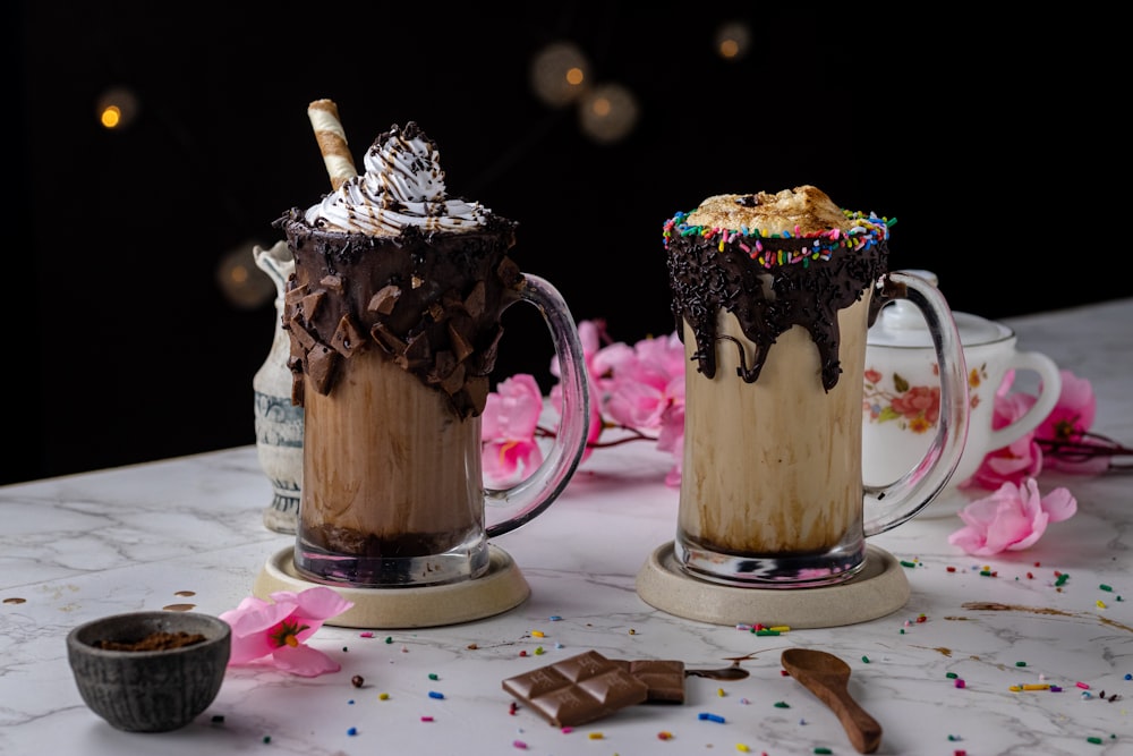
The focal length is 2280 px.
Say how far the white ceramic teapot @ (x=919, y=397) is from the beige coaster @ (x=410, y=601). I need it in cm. 29.2 centimetres.
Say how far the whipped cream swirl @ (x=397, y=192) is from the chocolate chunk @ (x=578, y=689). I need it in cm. 22.0 centimetres.
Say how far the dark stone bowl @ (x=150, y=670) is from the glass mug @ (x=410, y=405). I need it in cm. 17.5 centimetres.
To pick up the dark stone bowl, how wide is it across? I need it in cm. 5.6 centimetres.
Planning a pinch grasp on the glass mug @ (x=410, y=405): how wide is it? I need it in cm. 12.1 centimetres.
